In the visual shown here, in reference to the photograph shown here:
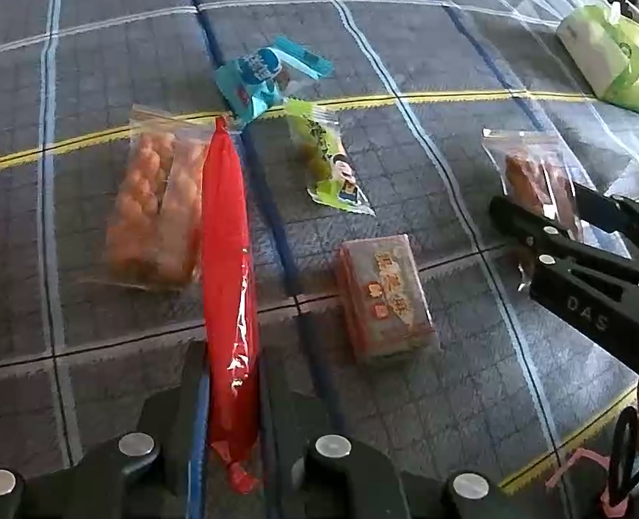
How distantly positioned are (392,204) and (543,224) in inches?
3.09

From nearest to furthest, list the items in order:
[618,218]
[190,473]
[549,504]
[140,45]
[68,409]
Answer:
[190,473]
[68,409]
[549,504]
[618,218]
[140,45]

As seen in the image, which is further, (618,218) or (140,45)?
(140,45)

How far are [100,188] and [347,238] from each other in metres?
0.119

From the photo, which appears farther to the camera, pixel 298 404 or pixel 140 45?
pixel 140 45

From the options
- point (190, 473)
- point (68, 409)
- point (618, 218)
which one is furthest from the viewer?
point (618, 218)

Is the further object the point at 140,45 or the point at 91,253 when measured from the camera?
the point at 140,45

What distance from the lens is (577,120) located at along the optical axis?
31.3 centimetres

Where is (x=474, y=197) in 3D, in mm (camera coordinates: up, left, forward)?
(34, -88, 243)

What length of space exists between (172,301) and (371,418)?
95 mm

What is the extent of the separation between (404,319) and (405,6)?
0.277 meters

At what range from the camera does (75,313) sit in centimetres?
16.4

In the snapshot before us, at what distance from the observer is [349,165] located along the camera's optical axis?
0.210 metres

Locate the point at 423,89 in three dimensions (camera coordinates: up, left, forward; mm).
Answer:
(109, -71, 277)

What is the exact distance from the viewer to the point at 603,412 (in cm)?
20.3

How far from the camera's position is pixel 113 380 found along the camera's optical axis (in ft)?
0.516

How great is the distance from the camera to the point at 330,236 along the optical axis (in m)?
0.209

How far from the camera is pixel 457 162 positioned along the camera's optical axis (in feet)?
0.828

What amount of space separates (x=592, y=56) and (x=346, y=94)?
27.1 cm

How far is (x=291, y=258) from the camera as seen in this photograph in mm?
199

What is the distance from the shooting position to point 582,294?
0.158 m

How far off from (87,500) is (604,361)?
25.6 centimetres

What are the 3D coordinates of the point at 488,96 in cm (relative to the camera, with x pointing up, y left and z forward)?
(11.2, -12.4, 29.2)
